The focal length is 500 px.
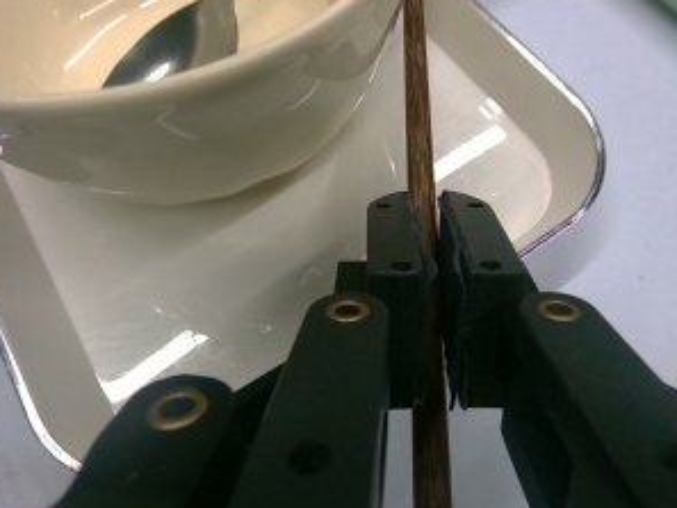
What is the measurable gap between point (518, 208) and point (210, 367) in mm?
94

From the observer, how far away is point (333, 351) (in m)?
0.068

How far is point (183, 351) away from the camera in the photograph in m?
0.128

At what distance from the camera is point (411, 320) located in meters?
0.084

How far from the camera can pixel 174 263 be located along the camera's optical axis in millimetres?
138

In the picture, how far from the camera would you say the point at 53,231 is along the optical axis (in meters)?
0.145

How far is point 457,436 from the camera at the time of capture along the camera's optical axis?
11.5 cm

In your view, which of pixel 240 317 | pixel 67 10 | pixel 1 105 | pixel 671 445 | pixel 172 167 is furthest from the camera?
pixel 67 10

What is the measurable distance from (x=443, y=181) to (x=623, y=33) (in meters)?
0.094

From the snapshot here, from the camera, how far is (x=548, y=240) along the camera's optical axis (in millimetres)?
124

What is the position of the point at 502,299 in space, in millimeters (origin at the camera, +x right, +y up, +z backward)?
(28, -8, -81)

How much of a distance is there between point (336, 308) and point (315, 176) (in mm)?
74

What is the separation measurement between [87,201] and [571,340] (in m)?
0.134

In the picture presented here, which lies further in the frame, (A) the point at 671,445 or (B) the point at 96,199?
(B) the point at 96,199

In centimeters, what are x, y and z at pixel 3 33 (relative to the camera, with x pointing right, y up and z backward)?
(-8.7, 5.8, -14.0)

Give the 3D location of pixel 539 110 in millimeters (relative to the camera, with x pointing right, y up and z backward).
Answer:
(59, 43, -141)

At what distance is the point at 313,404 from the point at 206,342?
75 mm

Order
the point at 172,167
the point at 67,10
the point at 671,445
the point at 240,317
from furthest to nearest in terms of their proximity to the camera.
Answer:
the point at 67,10, the point at 240,317, the point at 172,167, the point at 671,445

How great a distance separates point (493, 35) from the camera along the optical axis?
0.476 ft

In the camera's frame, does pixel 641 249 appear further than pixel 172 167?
Yes

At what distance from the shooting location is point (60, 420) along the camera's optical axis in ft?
0.378

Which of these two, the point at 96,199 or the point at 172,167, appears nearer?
the point at 172,167
